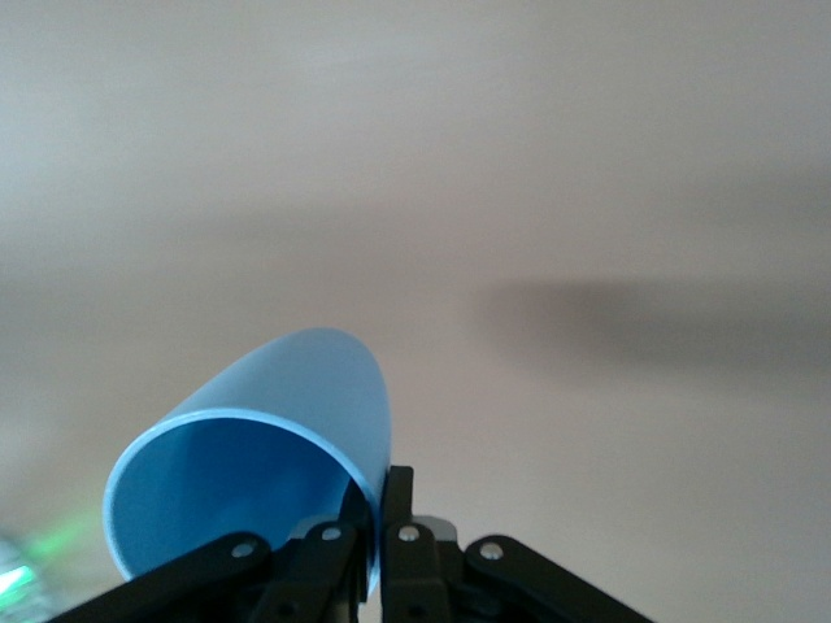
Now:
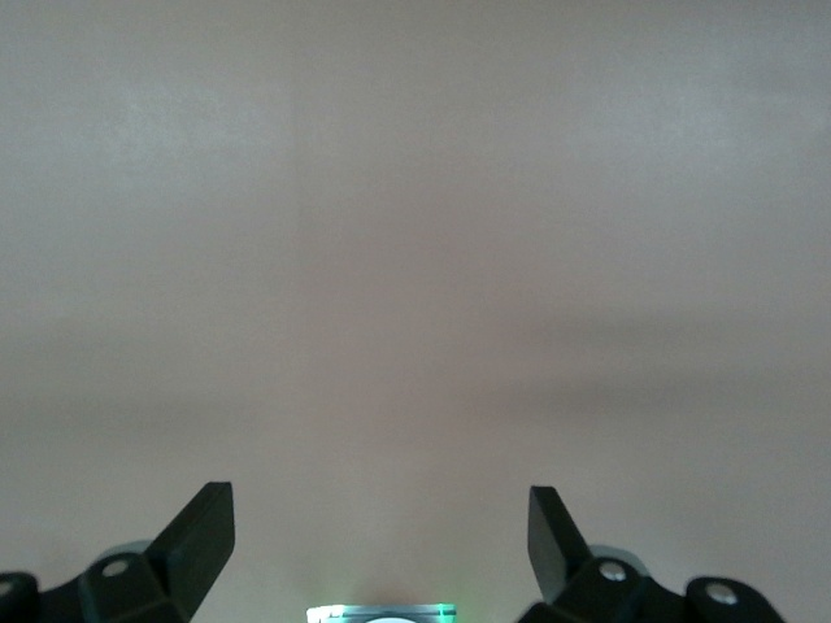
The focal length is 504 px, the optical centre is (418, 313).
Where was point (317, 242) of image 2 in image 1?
[582, 255]
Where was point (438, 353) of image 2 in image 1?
[771, 429]
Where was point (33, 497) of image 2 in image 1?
hidden
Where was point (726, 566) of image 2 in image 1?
out of view
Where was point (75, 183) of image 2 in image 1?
[263, 180]
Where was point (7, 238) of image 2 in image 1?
[203, 247]
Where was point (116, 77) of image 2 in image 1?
[298, 28]
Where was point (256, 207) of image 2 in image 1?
[490, 203]
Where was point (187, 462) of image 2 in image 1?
hidden
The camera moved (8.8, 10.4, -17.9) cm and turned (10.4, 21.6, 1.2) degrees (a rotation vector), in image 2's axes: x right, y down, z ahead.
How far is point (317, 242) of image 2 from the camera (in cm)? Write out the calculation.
Match in image 1: (582, 255)
Lens distortion: small
Corrected for the turn = (582, 255) rotated by (-10.4, -21.6, -1.2) degrees = (386, 347)
Disparity in y = 347 - 242 = 105 px
Pixels from centre = 347 - 313 = 34 px
Depth = (focal length · move down - pixels from centre · move ahead) / disparity = (504 · 10.4 - 34 · (-17.9)) / 105 = (5241.6 - (-608.6)) / 105 = 5850.2 / 105 = 55.7 cm
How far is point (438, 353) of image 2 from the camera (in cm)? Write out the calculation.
Match in image 1: (771, 429)
Lens distortion: small
Corrected for the turn = (771, 429) rotated by (-10.4, -21.6, -1.2) degrees = (551, 498)
Disparity in y = 498 - 353 = 145 px
Pixels from centre = 498 - 313 = 185 px
Depth = (focal length · move down - pixels from centre · move ahead) / disparity = (504 · 10.4 - 185 · (-17.9)) / 145 = (5241.6 - (-3311.5)) / 145 = 8553.1 / 145 = 59.0 cm
